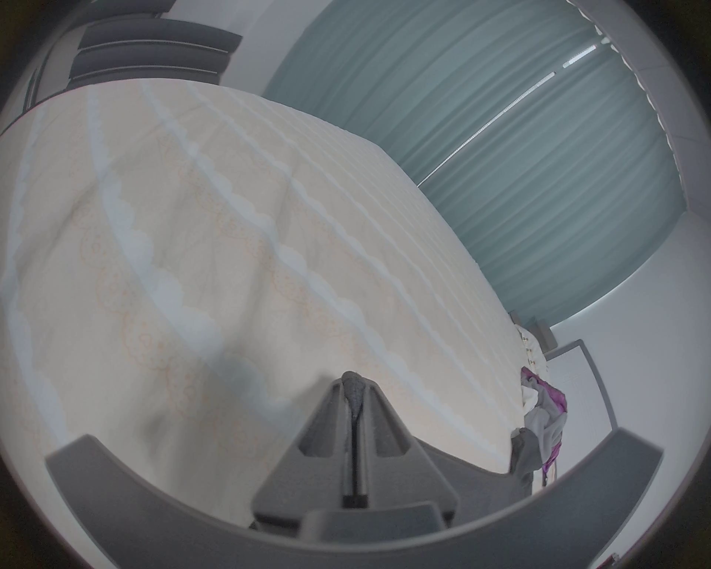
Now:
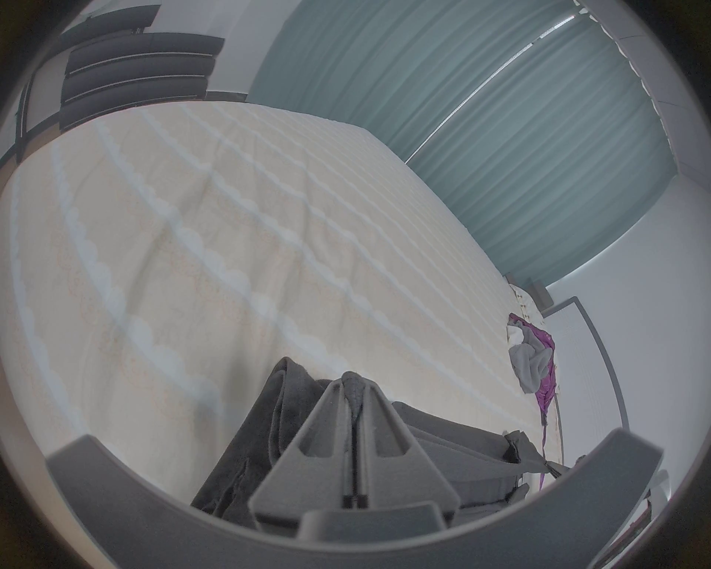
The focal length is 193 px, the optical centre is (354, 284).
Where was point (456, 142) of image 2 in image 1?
[473, 169]
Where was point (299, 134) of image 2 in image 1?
[296, 131]
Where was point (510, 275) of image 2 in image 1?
[514, 313]
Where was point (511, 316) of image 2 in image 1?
[523, 370]
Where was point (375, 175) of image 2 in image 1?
[389, 196]
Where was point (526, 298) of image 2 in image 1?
[532, 341]
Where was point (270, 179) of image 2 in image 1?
[210, 189]
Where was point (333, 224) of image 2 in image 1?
[319, 285]
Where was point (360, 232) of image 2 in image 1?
[368, 295]
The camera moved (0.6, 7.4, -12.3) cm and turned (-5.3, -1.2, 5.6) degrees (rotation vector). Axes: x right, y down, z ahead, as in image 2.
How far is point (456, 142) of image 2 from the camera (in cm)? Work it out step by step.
Match in image 1: (473, 169)
Lens distortion: too large to triangulate
Depth by eye ~ 108.1 cm
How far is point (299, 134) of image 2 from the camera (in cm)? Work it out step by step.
Match in image 1: (296, 131)
Lens distortion: too large to triangulate
Depth by eye ~ 38.2 cm
